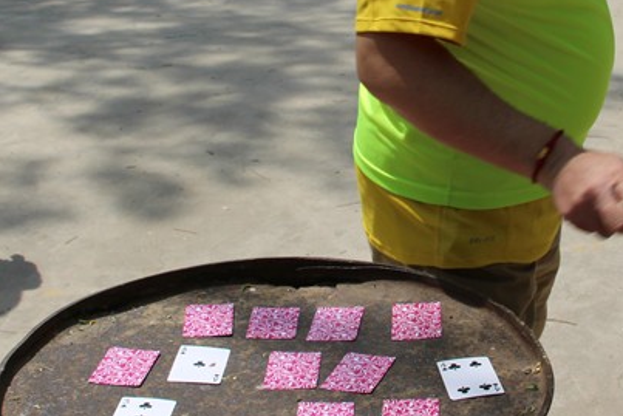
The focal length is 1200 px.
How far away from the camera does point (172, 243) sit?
15.0 ft

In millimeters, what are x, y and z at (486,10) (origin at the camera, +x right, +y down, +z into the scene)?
(282, -319, 1911)

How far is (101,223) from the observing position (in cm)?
479

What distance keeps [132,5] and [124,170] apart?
3.32 metres

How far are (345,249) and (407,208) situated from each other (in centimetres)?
227

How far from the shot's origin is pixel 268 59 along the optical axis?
266 inches

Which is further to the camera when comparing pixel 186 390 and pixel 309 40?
pixel 309 40

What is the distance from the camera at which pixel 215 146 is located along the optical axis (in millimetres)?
5473

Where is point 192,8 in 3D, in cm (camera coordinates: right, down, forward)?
(-80, -135, 814)

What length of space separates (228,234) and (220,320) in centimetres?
252

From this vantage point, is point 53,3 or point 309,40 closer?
point 309,40

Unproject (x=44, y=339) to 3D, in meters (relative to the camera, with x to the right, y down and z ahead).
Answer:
(-0.44, 0.22, 2.07)

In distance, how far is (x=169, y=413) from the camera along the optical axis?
1.85m

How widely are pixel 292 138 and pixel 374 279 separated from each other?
3.35 meters

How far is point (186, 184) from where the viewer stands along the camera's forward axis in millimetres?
5073

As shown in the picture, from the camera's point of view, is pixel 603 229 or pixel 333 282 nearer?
pixel 603 229

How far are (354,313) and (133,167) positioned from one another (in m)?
3.35

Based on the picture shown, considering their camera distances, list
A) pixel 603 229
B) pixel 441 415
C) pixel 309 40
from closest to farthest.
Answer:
pixel 603 229 < pixel 441 415 < pixel 309 40

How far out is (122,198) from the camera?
16.4 ft

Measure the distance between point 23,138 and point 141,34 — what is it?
191 centimetres

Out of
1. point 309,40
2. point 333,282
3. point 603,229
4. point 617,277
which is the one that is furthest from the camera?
point 309,40

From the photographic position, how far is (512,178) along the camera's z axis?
83.1 inches

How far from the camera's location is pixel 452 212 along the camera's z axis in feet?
7.05
